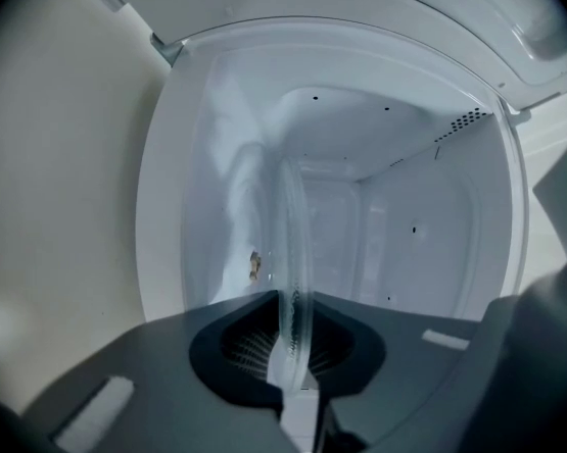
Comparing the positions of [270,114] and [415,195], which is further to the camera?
[415,195]

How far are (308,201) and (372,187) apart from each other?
0.414 ft

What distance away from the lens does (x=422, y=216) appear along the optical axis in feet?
0.471

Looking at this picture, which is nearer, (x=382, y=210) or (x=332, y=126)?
(x=332, y=126)

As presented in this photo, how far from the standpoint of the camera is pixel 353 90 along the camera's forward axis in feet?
0.231

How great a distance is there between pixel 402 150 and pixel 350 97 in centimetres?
9.9

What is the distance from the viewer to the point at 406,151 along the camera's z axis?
0.135m

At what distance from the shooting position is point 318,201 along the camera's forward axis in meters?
0.307

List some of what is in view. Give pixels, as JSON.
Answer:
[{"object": "glass turntable plate", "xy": [291, 246]}]

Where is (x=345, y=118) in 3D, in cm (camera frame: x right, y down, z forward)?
(5.9, -10.1, 12.0)

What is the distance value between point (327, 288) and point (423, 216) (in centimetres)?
23.3

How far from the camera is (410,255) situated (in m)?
0.168

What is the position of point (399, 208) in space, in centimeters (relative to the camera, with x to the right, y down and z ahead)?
(16.5, -2.4, 18.8)

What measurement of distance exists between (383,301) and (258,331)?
0.747 feet

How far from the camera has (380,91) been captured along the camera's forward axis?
0.064m

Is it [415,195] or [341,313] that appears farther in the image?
[415,195]

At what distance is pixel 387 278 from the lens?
215mm

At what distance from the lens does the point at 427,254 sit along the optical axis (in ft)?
0.447
